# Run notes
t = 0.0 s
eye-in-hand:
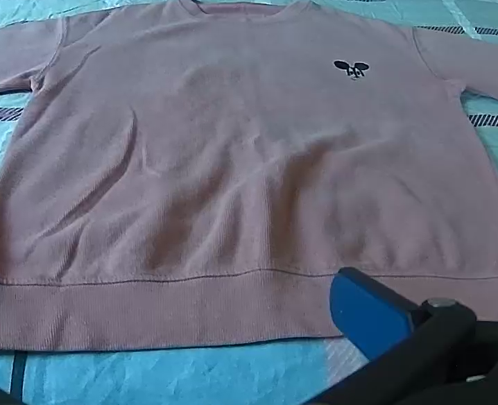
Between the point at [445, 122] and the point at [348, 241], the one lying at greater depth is the point at [445, 122].
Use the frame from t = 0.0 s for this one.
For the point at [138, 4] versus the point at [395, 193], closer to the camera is the point at [395, 193].
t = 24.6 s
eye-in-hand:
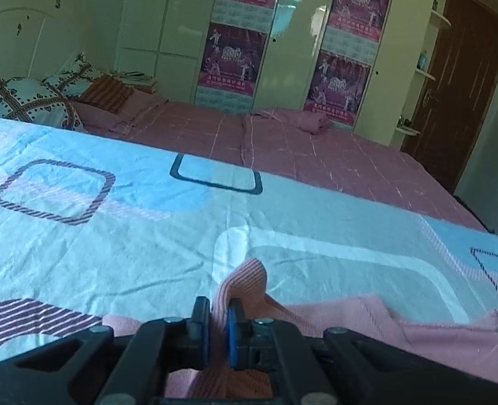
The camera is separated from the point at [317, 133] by 160.6 cm.
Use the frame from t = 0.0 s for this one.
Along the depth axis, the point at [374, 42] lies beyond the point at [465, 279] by 27.8 cm.
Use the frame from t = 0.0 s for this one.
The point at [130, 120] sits 50.6 cm from the camera.
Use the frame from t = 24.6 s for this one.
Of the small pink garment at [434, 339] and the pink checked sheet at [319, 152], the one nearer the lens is the small pink garment.
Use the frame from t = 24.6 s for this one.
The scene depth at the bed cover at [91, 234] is 24.3 cm.
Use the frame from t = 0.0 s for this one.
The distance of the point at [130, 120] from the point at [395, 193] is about 26.7 cm.
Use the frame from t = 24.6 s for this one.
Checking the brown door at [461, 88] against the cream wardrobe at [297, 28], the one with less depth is the cream wardrobe.
